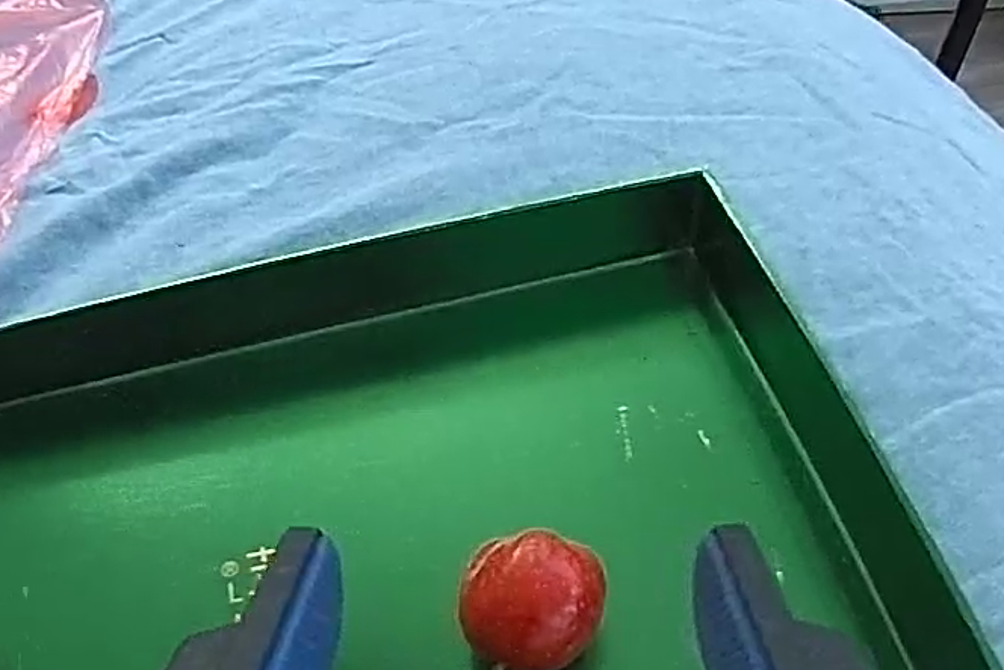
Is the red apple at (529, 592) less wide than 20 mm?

no

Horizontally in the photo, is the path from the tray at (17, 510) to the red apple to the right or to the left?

right

